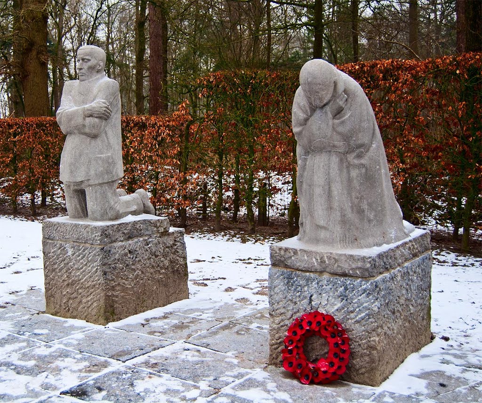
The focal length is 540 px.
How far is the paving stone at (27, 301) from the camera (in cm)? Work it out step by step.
Endpoints: (13, 301), (45, 300)
Physical size: about 33.7 cm
Size in pixels = sqrt((45 - 13)^2 + (301 - 300)^2) = 32 px
Distance = focal length * physical size / size in pixels = 540 * 33.7 / 32 = 568.7 cm
